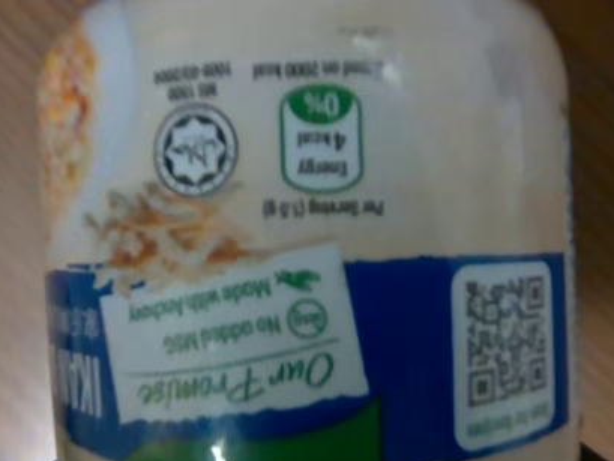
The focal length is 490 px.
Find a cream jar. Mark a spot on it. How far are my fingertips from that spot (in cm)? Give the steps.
Where the fingertips would meet: at (303, 447), depth ≈ 9.5 cm
Cream jar: at (310, 225), depth ≈ 5.1 cm
Forward = object depth - fingertip depth = 5.1 - 9.5 = -4.4 cm
Right of the fingertips ≈ 0.1 cm
Down from the fingertips ≈ -3.9 cm
Distance = √(forward² + right² + down²) = √((-4.4)² + 0.1² + (-3.9)²) = 5.9 cm
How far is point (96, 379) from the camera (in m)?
0.057
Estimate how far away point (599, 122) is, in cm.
10.9
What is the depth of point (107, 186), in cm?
5.6
